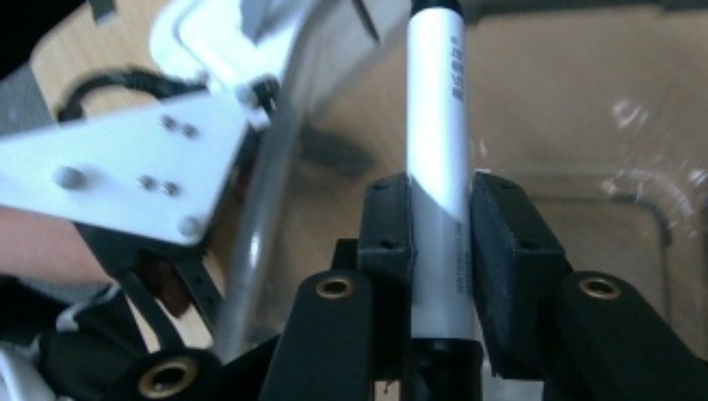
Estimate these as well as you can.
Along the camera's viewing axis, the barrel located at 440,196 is 10.0 centimetres out.
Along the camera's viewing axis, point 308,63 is 14.7 centimetres out.
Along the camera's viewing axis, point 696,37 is 23.1 centimetres out.
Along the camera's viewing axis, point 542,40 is 26.2 centimetres out.
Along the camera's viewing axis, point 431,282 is 9.2 centimetres out.
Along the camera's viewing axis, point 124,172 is 15.5 centimetres out.
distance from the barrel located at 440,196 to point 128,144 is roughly 10.9 centimetres
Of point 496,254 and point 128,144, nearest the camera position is point 496,254.
